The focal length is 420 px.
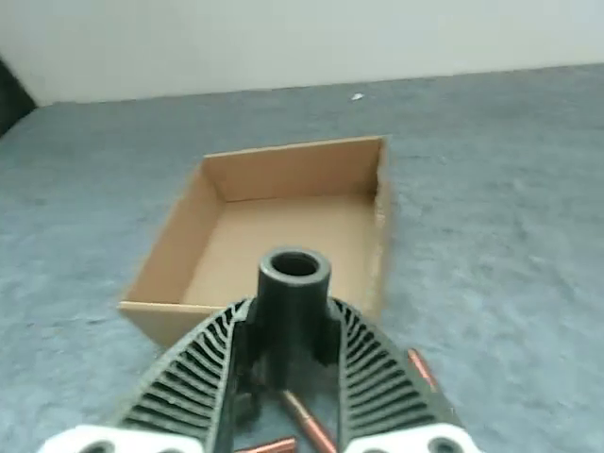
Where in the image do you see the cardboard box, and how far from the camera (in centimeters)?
(293, 170), 34.3 centimeters

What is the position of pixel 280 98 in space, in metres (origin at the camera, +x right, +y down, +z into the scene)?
(-0.037, -0.148, 0.491)

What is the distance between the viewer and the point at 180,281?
12.42 inches

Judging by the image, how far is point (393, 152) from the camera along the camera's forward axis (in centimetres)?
37.5

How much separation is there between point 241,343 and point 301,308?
0.019 m

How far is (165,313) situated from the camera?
0.252 m

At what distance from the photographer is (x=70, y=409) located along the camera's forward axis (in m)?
0.283

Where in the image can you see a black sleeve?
(294, 277)

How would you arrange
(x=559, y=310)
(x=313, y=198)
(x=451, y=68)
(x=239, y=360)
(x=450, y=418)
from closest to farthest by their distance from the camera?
(x=450, y=418) → (x=239, y=360) → (x=559, y=310) → (x=313, y=198) → (x=451, y=68)

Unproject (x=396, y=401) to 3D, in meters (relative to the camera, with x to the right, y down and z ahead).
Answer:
(0.017, 0.035, 0.086)

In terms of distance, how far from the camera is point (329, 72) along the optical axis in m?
0.475

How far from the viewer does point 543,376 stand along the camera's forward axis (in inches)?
8.61

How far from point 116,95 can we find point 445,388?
0.587 metres

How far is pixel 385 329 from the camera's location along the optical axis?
26.1cm

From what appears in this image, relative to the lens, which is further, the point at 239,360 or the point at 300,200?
the point at 300,200

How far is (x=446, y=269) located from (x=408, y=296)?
32 mm

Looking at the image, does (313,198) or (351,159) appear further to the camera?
(313,198)

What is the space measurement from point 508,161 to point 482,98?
0.306 ft

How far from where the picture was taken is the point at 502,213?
0.297 metres
